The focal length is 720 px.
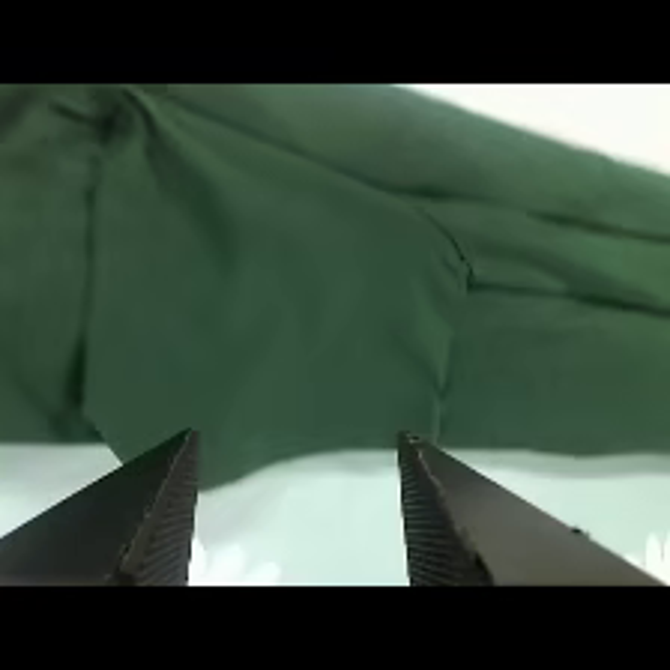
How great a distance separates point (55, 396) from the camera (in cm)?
29.8

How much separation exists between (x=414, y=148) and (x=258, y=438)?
168 millimetres

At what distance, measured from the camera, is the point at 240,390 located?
1.074 ft

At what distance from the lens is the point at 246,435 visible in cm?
33.0

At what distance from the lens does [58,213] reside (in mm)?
296

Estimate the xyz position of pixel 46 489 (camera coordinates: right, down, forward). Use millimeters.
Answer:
(-110, 59, 297)

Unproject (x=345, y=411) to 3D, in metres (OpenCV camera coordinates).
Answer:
(0.016, 0.032, 0.353)

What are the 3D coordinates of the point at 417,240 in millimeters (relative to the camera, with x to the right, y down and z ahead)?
(54, -54, 368)

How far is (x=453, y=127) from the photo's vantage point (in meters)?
0.38

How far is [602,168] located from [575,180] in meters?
0.02

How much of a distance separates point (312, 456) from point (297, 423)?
19 millimetres

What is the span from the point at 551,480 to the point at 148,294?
0.822ft

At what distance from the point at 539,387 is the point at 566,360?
0.03 metres

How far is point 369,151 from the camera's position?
35.9 cm

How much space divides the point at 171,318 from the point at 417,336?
0.13 m

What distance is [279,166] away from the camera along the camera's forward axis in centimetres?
33.8

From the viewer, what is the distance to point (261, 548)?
13.22 inches

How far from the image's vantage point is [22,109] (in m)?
0.29

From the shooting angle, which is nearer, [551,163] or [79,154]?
[79,154]
